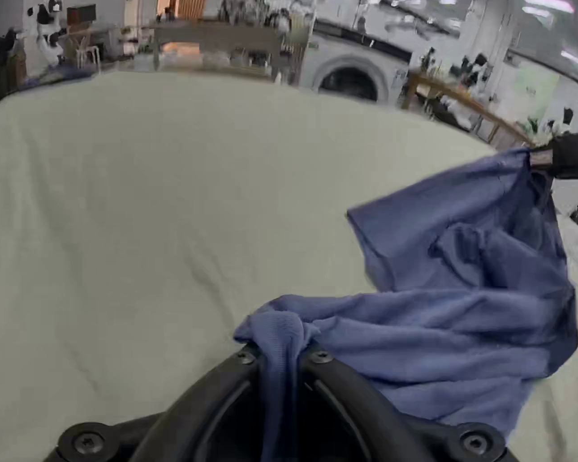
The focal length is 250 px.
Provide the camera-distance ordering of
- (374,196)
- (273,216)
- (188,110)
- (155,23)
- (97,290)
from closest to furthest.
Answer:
(97,290)
(273,216)
(374,196)
(188,110)
(155,23)

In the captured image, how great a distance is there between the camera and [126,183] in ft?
0.79

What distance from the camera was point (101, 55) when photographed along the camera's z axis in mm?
3303

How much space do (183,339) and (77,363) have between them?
81 millimetres

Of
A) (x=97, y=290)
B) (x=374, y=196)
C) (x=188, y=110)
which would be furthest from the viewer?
(x=188, y=110)

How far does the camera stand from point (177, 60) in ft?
4.75

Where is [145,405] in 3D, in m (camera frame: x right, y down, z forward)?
(-0.087, 0.108, 0.117)

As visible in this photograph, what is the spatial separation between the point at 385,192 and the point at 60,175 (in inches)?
17.15

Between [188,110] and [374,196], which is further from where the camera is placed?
[188,110]

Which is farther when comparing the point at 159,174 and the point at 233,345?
the point at 159,174

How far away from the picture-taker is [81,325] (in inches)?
5.33

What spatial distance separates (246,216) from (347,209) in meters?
0.11

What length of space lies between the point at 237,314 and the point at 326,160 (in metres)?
0.28

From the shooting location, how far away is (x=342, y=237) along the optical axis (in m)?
0.23

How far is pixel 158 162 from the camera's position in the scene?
0.919 ft

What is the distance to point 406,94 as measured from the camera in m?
1.35

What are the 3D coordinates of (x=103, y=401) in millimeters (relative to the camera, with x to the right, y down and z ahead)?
(-116, 109, 108)

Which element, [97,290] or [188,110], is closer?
[97,290]

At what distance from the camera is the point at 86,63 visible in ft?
7.90

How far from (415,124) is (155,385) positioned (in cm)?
93.5

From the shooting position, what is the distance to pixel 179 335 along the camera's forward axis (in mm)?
155

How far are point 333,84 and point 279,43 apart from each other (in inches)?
14.82

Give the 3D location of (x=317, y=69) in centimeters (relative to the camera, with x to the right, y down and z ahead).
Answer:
(15.2, -83.4, 114.9)
